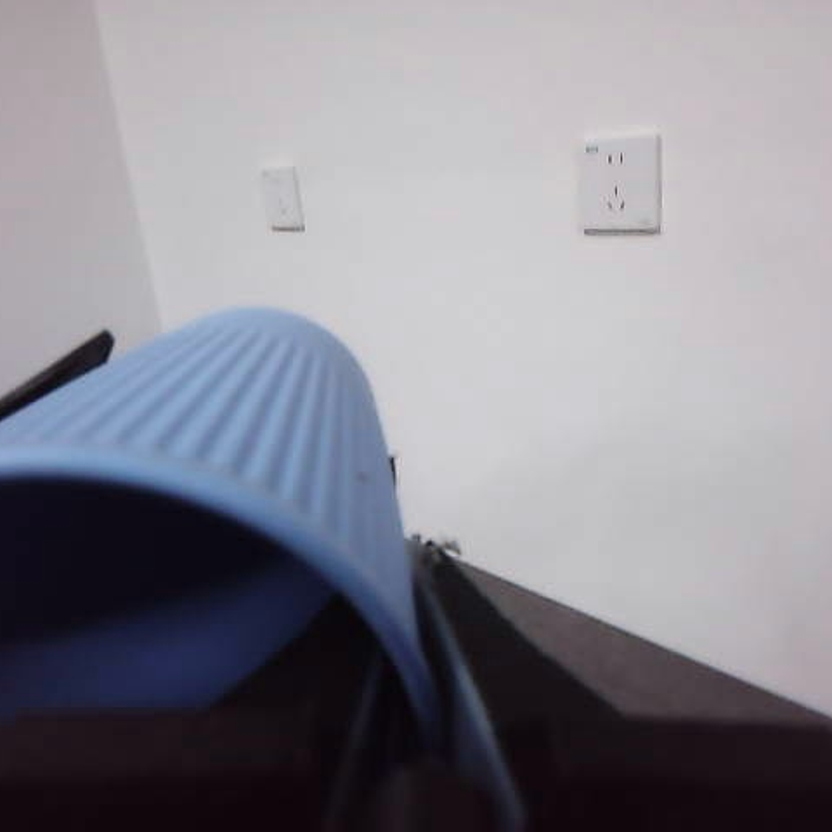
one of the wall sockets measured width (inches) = 3.2
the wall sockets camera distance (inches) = 28.7
